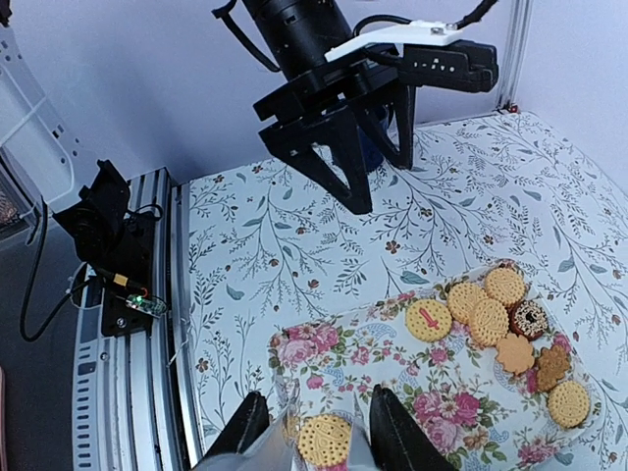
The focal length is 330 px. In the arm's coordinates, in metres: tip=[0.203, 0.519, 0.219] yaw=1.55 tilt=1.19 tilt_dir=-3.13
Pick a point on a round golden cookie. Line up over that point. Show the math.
Round golden cookie: pixel (465, 294)
Going straight down, the gripper lands at: (338, 455)
Offset right in the image ≈ 0.141 m
Offset up in the image ≈ 0.146 m
Image right, in the arm's axes = (cos(yaw), sin(yaw)) = (cos(1.55), sin(1.55)) = (0.021, 1.000)
Image up, in the arm's axes = (-sin(yaw), cos(yaw)) = (-1.000, 0.021)
Move = offset right × image right + offset up × image up = 0.141 × (0.021, 1.000) + 0.146 × (-1.000, 0.021) = (-0.143, 0.144) m
Target = tip + move = (0.203, 0.519) + (-0.143, 0.144) = (0.060, 0.663) m
Length of the move = √((-0.143)² + 0.144²) = 0.203 m
Lined up to begin with (within 0.02 m)? 0.203 ≥ 0.02, so no
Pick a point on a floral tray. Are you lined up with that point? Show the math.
Floral tray: pixel (485, 417)
Going straight down, the gripper lands at: (338, 455)
Offset right in the image ≈ 0.136 m
Offset up in the image ≈ 0.017 m
Image right, in the arm's axes = (cos(yaw), sin(yaw)) = (cos(1.55), sin(1.55)) = (0.021, 1.000)
Image up, in the arm's axes = (-sin(yaw), cos(yaw)) = (-1.000, 0.021)
Move = offset right × image right + offset up × image up = 0.136 × (0.021, 1.000) + 0.017 × (-1.000, 0.021) = (-0.014, 0.136) m
Target = tip + move = (0.203, 0.519) + (-0.014, 0.136) = (0.189, 0.655) m
Length of the move = √((-0.014)² + 0.136²) = 0.137 m
Lined up (within 0.02 m)? 0.137 ≥ 0.02, so no
